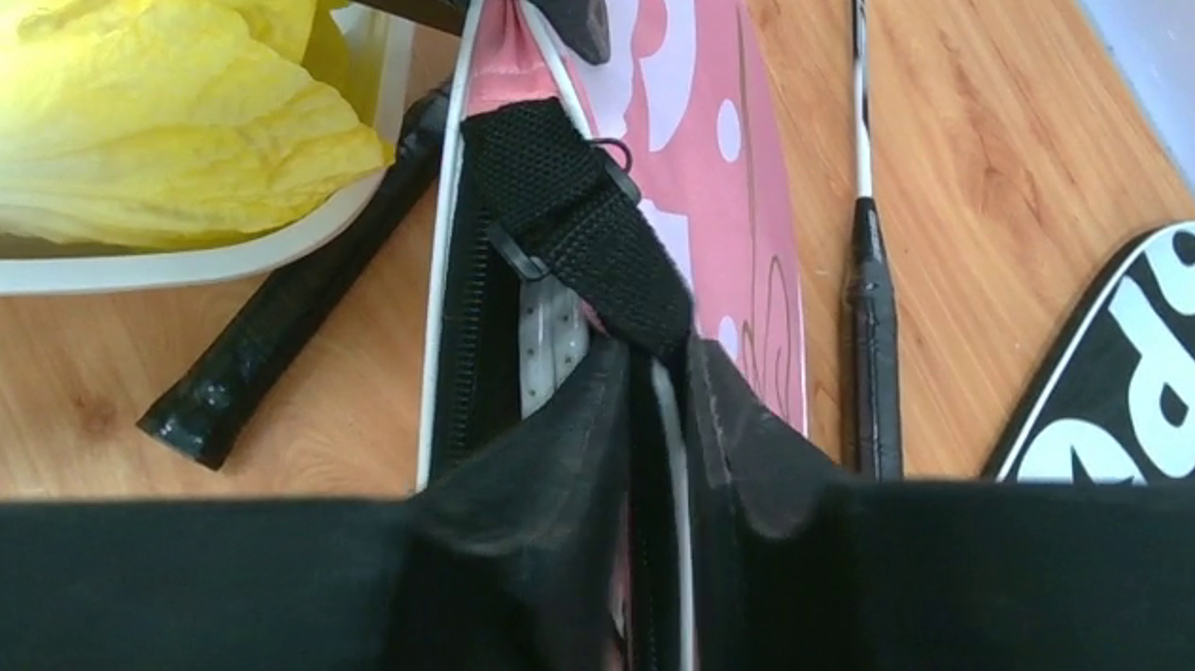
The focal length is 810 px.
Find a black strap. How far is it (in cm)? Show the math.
Location: (556, 189)
Edges: (482, 115), (687, 334)
Size in pixels = √((687 - 482)² + (334 - 115)²) = 300 px
Real size ≈ 5.5 cm
Distance = focal length × real size / size in pixels = 810 × 5.5 / 300 = 14.8 cm
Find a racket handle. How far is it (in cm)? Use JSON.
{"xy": [874, 316], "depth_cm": 37.6}
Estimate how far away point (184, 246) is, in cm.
23.0
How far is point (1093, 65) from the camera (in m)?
0.530
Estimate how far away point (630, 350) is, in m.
0.135
